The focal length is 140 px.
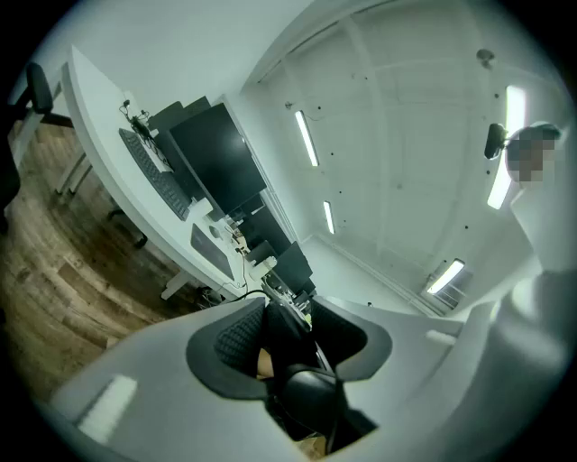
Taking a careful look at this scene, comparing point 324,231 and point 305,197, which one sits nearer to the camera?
point 305,197

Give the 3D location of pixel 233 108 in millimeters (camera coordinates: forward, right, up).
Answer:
(2410, -1274, 2842)

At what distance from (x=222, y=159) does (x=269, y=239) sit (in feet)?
3.062

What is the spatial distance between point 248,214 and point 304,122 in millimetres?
2205

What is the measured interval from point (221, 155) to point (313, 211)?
15.041 feet

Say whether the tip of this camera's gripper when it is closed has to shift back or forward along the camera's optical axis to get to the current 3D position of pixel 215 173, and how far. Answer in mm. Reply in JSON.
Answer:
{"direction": "forward", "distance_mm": 509}

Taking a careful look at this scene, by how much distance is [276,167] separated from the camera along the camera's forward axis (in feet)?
11.753

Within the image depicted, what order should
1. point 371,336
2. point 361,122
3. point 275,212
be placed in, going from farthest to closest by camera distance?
point 275,212 → point 361,122 → point 371,336

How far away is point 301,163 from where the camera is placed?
3915 mm

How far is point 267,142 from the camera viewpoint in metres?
3.174

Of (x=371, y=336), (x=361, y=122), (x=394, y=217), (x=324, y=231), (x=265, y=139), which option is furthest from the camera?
(x=324, y=231)

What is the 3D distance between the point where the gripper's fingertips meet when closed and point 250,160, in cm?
76.2

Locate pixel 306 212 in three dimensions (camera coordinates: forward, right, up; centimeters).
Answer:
(480.0, 65.0, 64.8)

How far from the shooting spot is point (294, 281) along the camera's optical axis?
4.164 feet

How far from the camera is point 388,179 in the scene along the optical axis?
2.224 meters

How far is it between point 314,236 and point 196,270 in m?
5.357

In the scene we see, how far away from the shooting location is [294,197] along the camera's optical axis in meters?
4.289

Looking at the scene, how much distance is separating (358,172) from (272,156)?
221.9 cm

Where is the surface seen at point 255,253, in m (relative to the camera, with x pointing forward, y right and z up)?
(1.176, -0.285, -0.200)

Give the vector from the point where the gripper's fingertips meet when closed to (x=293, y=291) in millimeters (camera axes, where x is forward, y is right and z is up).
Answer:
(1209, 49, -564)

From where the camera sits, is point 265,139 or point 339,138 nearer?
point 339,138

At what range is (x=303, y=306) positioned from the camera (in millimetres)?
1862

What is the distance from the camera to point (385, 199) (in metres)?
2.543

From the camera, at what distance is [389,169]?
208.0cm

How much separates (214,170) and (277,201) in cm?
339.3

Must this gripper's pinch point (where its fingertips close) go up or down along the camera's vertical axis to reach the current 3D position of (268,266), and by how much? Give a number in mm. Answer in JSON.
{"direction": "down", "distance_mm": 194}

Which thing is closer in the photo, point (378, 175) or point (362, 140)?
point (362, 140)
